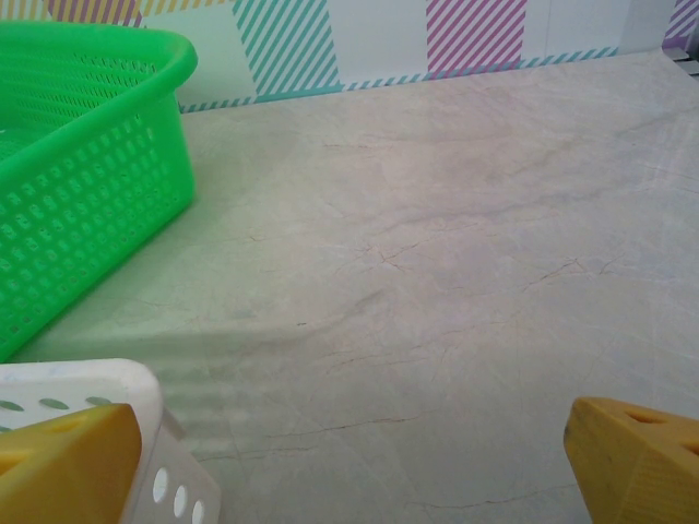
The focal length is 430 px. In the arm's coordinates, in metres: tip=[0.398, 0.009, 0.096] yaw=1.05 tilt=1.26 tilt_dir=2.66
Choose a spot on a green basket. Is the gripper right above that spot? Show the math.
Green basket: pixel (95, 169)
Spot straight below the gripper: below the picture
Error right in the picture ≈ -0.131 m
Error up in the picture ≈ 0.148 m
Picture right, in the arm's axes = (cos(yaw), sin(yaw)) = (cos(1.05), sin(1.05)) = (0.498, 0.867)
Picture up, in the arm's axes = (-sin(yaw), cos(yaw)) = (-0.867, 0.498)
Move = error right × picture right + error up × picture up = -0.131 × (0.498, 0.867) + 0.148 × (-0.867, 0.498) = (-0.194, -0.040) m
Target = tip + move = (0.398, 0.009) + (-0.194, -0.040) = (0.204, -0.031) m
Distance to move = √((-0.194)² + (-0.040)²) = 0.198 m
Lined up (within 0.02 m)? 0.198 ≥ 0.02, so no
